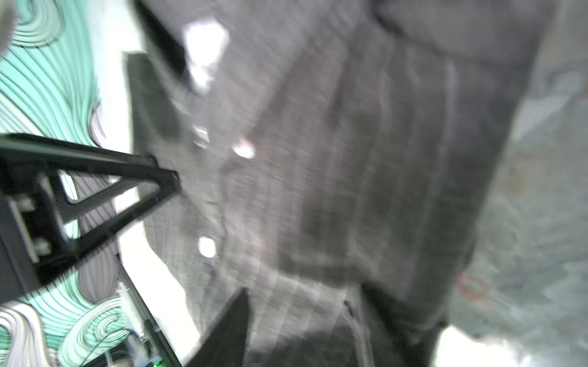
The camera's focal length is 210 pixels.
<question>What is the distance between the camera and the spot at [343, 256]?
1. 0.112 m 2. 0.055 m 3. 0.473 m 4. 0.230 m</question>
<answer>1.</answer>
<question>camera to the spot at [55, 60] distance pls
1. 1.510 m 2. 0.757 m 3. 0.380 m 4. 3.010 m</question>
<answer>3.</answer>
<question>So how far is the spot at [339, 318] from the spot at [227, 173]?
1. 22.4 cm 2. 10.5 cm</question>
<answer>2.</answer>
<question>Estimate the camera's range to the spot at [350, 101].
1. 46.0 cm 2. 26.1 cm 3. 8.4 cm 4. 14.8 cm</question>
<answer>3.</answer>
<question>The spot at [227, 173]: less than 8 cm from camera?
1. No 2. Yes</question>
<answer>1.</answer>
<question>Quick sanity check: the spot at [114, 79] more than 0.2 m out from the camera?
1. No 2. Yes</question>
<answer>2.</answer>
